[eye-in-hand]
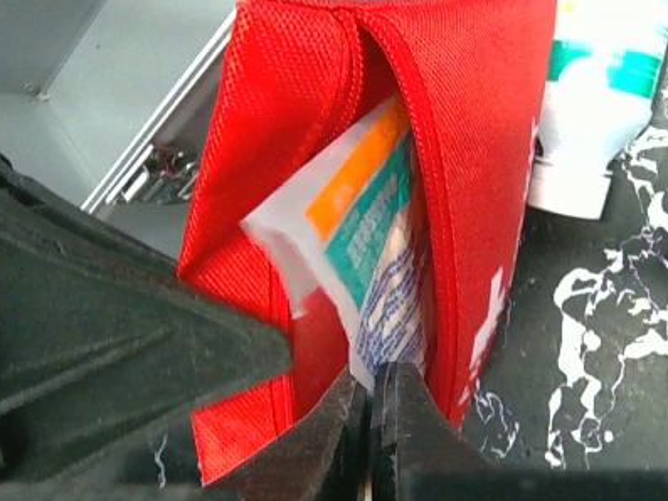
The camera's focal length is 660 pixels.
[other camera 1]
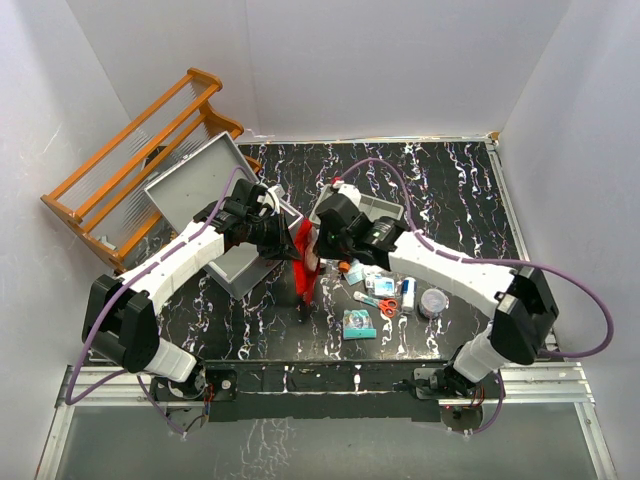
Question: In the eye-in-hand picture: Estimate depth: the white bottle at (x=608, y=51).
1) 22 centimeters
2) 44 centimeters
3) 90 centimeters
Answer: 1

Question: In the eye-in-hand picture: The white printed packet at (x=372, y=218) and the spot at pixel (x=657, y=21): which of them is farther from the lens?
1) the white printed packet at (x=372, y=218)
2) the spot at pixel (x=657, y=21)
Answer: 2

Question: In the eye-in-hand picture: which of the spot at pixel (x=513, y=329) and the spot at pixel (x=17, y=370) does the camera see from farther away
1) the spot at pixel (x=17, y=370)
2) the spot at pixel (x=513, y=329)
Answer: 2

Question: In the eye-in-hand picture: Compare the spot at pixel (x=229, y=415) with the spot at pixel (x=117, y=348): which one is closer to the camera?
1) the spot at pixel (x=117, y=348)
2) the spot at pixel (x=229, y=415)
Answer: 1

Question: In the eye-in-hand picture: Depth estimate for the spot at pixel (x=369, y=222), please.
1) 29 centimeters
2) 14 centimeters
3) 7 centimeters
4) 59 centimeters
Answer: 2

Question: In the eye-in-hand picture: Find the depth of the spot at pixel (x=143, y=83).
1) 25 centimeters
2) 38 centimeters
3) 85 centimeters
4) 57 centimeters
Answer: 2

